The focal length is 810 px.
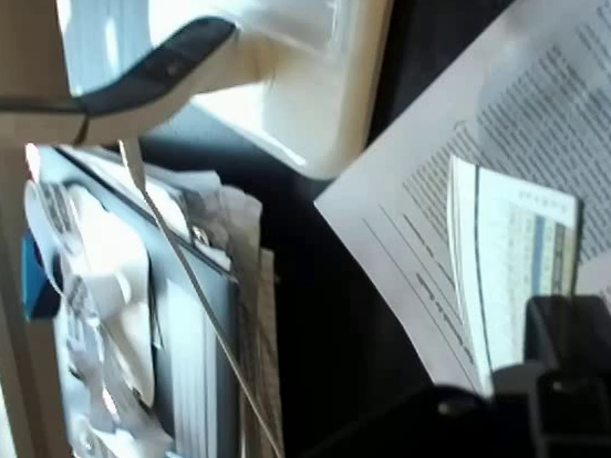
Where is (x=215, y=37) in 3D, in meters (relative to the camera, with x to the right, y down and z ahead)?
(-0.045, -0.098, 0.434)

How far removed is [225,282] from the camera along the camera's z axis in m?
0.486

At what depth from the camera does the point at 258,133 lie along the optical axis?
1.555 feet

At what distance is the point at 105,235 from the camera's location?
572 mm

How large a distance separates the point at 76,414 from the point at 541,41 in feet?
1.805

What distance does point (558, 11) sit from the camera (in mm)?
321

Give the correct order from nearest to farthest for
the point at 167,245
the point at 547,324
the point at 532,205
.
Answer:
the point at 547,324
the point at 532,205
the point at 167,245

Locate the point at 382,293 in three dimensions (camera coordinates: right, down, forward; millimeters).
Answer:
(44, 37, 456)

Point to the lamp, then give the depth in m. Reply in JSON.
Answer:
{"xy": [306, 110], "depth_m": 0.436}

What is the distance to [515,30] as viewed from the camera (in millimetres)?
337

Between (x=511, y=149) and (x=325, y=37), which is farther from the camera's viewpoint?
(x=325, y=37)

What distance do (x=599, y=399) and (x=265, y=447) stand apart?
18.21 inches

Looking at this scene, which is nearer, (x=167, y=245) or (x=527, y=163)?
(x=527, y=163)

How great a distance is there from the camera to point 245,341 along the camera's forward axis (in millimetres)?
523

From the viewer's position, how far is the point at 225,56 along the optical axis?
0.438m

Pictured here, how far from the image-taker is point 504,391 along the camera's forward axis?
0.422 ft

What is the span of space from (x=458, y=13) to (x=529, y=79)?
46 mm

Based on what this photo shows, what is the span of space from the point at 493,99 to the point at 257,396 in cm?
27.6

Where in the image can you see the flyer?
(514, 261)
